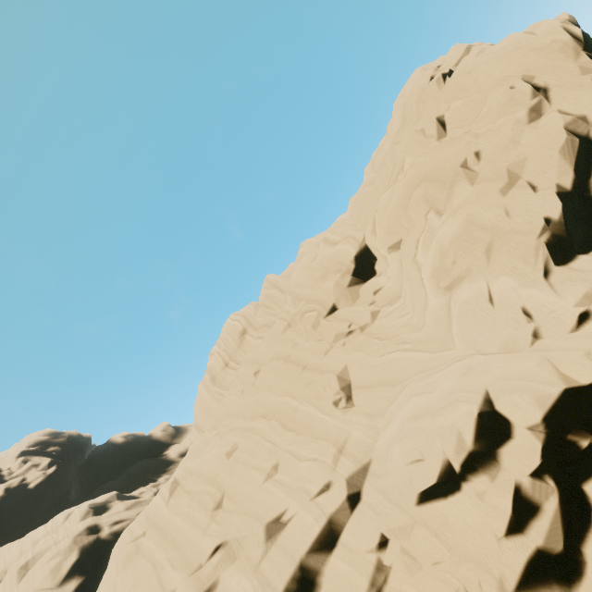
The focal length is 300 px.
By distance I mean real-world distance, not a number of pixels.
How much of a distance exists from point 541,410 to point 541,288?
383 cm

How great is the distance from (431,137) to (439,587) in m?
17.0

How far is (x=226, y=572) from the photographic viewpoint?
977cm

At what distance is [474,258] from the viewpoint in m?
10.6

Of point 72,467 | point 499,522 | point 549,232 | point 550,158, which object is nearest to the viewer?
point 499,522

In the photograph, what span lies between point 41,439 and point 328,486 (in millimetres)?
88748

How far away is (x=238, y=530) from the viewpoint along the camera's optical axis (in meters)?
10.6

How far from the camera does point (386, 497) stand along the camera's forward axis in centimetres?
975

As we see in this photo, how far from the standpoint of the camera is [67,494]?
61094 millimetres

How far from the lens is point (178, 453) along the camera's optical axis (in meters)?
76.3

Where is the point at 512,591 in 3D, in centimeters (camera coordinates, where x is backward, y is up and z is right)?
(-715, -714, 524)

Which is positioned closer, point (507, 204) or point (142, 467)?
point (507, 204)

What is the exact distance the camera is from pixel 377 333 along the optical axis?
15648 mm

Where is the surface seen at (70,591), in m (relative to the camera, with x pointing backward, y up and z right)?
(-36.62, -36.57, -27.87)

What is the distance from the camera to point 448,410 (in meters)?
8.62

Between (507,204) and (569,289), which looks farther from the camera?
(507,204)

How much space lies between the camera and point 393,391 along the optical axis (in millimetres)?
12477

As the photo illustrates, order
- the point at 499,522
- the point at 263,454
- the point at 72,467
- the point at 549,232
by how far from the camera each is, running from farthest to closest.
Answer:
1. the point at 72,467
2. the point at 263,454
3. the point at 549,232
4. the point at 499,522

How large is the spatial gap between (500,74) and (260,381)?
65.2ft

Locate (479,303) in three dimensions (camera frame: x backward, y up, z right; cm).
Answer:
(-1024, -27, 635)

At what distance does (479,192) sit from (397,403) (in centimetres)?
859

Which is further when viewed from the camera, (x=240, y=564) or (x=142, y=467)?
(x=142, y=467)

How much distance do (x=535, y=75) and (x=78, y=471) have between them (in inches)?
3780
